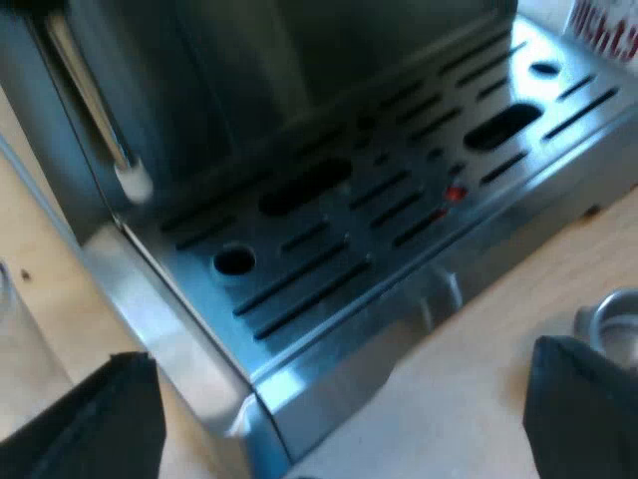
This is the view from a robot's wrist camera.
Does pixel 509,136 or the red label seen at 603,25 sit farther from the camera?
Answer: red label seen at 603,25
Compute the depth of the machine seen at 299,60 in camera coordinates. (in mm) Digits only.
Answer: 312
I'm wondering how far the red label seen at 603,25 is from the machine seen at 299,60. (in mm) Digits only.
Answer: 221
Any idea how far pixel 214,309 is from pixel 509,136, in mm? Digits only.
Answer: 188
